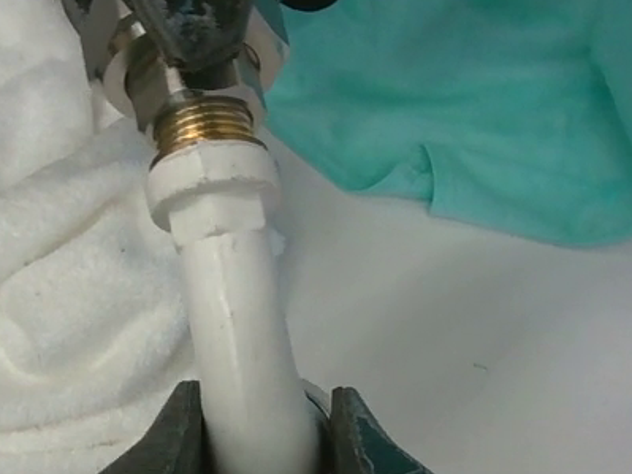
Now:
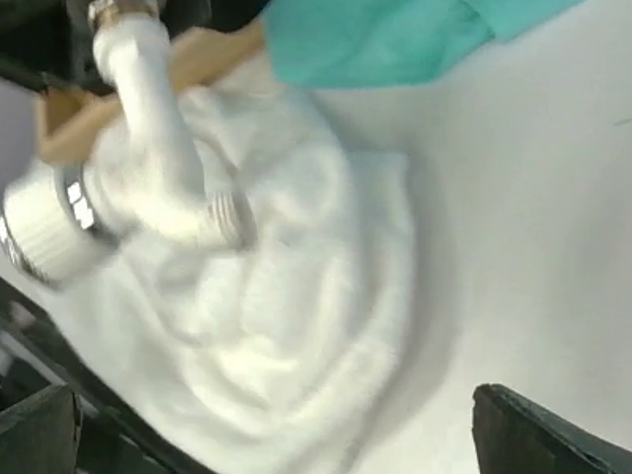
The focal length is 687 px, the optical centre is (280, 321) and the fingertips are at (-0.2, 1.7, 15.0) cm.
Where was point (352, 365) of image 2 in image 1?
[100, 430]
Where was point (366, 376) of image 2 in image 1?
[106, 452]
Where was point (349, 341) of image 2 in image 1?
[116, 404]
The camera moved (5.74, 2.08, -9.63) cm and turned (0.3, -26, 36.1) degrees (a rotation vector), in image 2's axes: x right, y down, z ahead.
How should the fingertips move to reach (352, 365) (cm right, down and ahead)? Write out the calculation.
Match in image 1: (100, 430)
Lens distortion: small
With the camera's turn undone = (100, 430) rotated by (-0.3, 26, -36.1) degrees = (499, 423)
Parallax in x = 499 − 352 = 147 px
Pixels from centre = 499 − 280 = 219 px
Depth = (focal length × move right − pixels from centre × move ahead) ÷ parallax = (687 × 5.74 − 219 × (-9.63)) ÷ 147 = (3943.38 − (-2108.97)) ÷ 147 = 6052.35 ÷ 147 = 41.2 cm
Right of the camera = (x − centre x) × depth ÷ focal length = (352 − 280) × 41.2 ÷ 687 = 4.3 cm
Down from the camera = (y − centre y) × depth ÷ focal length = (365 − 321) × 41.2 ÷ 687 = 2.6 cm
From the fingertips = (right, down, depth) − fingertips = (4.3, 2.6, 41.2) − (-0.2, 1.7, 15.0) = (4.5, 0.9, 26.2) cm
Would the fingertips close on that exact spot? no
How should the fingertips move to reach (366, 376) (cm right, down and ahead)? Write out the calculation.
Match in image 1: (106, 452)
Lens distortion: small
With the camera's turn undone = (106, 452) rotated by (-0.3, 26, -36.1) degrees = (518, 439)
Parallax in x = 518 − 366 = 152 px
Pixels from centre = 518 − 280 = 238 px
Depth = (focal length × move right − pixels from centre × move ahead) ÷ parallax = (687 × 5.74 − 238 × (-9.63)) ÷ 152 = (3943.38 − (-2291.94)) ÷ 152 = 6235.32 ÷ 152 = 41.0 cm
Right of the camera = (x − centre x) × depth ÷ focal length = (366 − 280) × 41.0 ÷ 687 = 5.1 cm
Down from the camera = (y − centre y) × depth ÷ focal length = (376 − 321) × 41.0 ÷ 687 = 3.3 cm
From the fingertips = (right, down, depth) − fingertips = (5.1, 3.3, 41.0) − (-0.2, 1.7, 15.0) = (5.3, 1.6, 26.0) cm
Would the fingertips close on that exact spot? no
